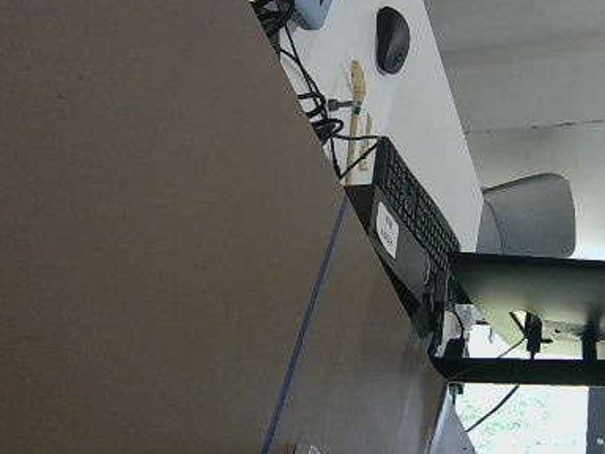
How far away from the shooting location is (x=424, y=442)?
0.958 metres

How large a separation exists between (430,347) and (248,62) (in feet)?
2.468

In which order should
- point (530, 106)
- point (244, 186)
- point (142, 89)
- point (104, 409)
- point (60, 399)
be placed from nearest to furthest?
point (60, 399) → point (104, 409) → point (142, 89) → point (244, 186) → point (530, 106)

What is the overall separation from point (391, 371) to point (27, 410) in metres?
0.538

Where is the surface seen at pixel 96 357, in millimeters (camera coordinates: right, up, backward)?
(-118, -75, -431)

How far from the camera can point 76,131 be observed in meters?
0.421

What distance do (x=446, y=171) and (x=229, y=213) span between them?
96.6 centimetres

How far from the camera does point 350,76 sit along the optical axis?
103.5cm

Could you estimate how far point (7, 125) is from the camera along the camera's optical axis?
0.380 m

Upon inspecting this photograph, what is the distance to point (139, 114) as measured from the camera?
0.470m

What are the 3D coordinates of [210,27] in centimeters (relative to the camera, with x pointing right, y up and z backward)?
(-6.8, 14.7, -54.4)

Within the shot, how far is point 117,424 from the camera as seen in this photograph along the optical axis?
1.456 feet

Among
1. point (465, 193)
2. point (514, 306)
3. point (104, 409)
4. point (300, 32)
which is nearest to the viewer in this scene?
point (104, 409)

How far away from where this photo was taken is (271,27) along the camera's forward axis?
0.675 m

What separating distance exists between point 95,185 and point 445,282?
85.6 cm

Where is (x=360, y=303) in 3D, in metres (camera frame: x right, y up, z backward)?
(0.061, -0.081, -0.777)

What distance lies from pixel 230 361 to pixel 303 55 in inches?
18.74

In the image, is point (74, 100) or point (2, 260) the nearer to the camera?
point (2, 260)

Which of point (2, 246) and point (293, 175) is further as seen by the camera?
point (293, 175)

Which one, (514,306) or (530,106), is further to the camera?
(530,106)

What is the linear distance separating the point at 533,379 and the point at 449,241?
0.355m

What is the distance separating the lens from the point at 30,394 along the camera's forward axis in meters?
0.387

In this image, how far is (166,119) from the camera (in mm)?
494
